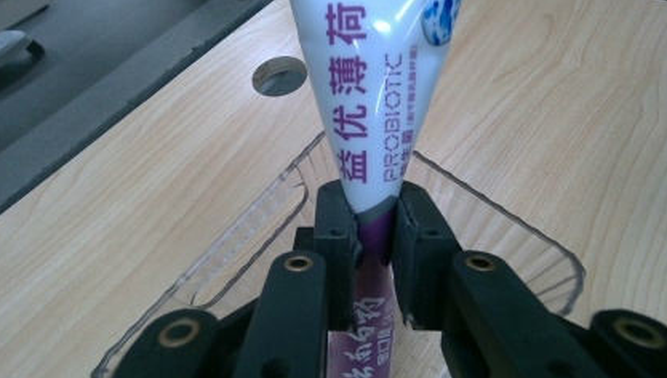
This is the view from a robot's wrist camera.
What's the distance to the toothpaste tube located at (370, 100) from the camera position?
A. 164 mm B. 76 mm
B
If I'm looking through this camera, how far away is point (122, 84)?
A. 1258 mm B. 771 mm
A
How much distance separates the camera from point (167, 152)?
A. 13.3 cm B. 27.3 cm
B
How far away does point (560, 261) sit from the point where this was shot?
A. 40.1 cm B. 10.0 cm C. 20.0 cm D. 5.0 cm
C
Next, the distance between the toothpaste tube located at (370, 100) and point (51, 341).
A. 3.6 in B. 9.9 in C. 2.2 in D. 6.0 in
B
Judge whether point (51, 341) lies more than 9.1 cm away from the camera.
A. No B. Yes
B
